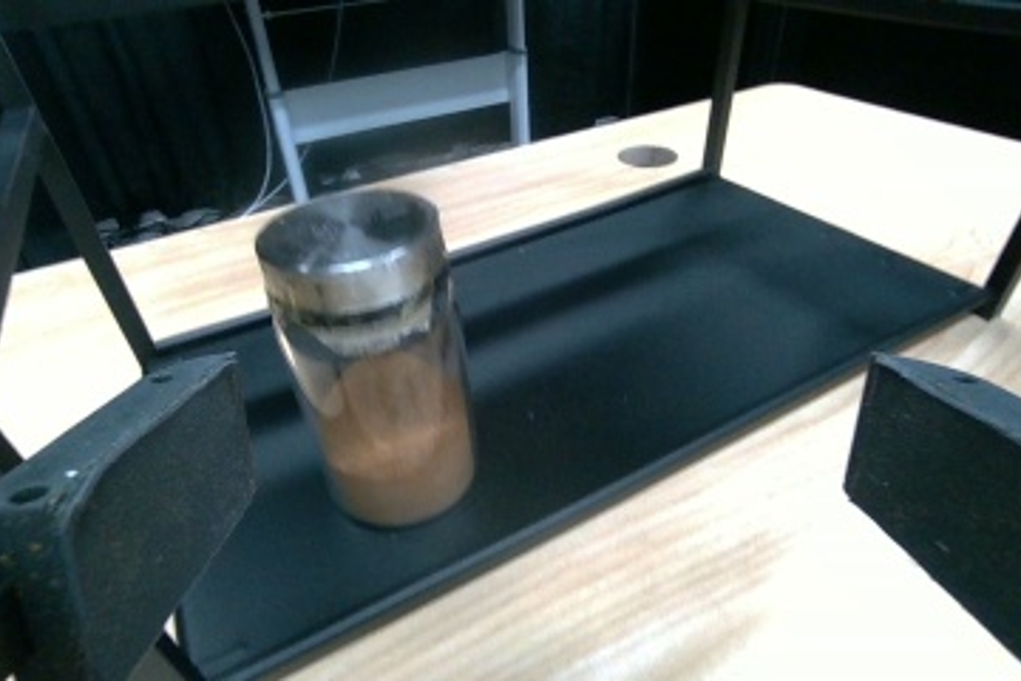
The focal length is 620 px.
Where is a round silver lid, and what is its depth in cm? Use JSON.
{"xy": [353, 253], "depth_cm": 15.6}
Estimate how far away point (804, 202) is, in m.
0.373
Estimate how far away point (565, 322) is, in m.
0.284
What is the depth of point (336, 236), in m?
0.163
